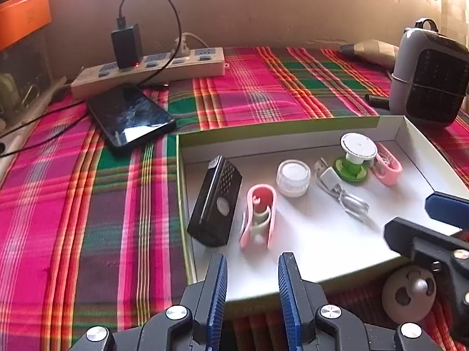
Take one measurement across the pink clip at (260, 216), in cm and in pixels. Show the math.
Real span ≈ 2.1 cm
Opposite edges: (244, 214), (274, 219)
Span in pixels = √((274 - 244)² + (219 - 214)²) = 30 px
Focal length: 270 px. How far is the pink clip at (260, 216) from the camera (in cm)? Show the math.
Distance = focal length × real span / span in pixels = 270 × 2.1 / 30 = 18.9 cm
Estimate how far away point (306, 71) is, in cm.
40.3
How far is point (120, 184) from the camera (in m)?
0.22
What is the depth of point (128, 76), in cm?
34.2
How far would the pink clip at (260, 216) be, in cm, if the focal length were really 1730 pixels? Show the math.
Distance = focal length × real span / span in pixels = 1730 × 2.1 / 30 = 121.1 cm
